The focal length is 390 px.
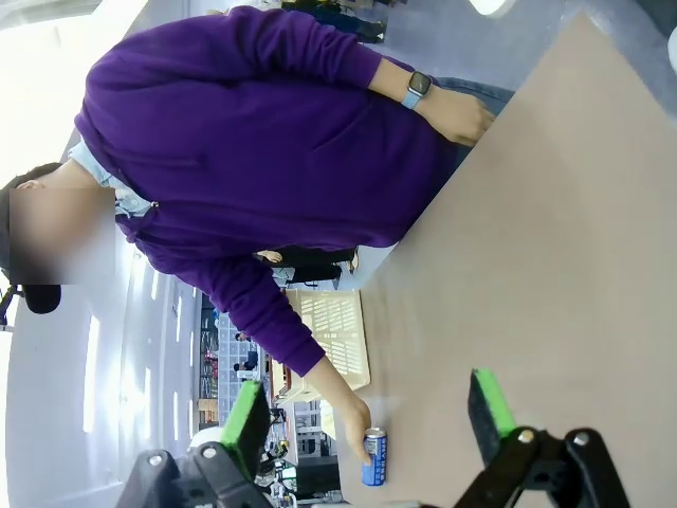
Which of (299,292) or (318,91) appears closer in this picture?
(318,91)

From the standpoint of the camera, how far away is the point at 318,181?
56.2 cm

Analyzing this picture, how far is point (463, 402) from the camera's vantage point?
20.33 inches

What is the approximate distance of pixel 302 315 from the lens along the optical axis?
2.900 ft

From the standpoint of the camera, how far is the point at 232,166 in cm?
52.4

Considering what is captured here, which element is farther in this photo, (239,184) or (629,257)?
(239,184)

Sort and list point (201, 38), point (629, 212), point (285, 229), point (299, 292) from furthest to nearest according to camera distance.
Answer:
point (299, 292), point (285, 229), point (201, 38), point (629, 212)

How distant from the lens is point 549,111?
355 millimetres

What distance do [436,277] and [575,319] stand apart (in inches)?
11.82

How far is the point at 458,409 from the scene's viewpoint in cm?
52.7

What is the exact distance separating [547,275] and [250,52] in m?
0.47

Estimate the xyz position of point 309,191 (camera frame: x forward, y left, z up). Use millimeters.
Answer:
(567, 32, 111)

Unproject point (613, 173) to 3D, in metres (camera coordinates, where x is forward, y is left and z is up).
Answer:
(0.279, -0.258, 0.085)

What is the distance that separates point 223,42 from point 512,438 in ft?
1.77

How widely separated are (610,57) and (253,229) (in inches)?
21.16

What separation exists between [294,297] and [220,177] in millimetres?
427

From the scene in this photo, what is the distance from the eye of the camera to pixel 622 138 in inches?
10.38

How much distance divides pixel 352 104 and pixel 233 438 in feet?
1.68

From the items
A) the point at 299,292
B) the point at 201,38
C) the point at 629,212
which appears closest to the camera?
the point at 629,212

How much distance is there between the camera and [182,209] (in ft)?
1.80

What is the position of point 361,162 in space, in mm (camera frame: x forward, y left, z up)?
(560, -45, 154)

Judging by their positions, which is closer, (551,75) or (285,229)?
(551,75)

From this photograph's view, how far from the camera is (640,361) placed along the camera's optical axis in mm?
246
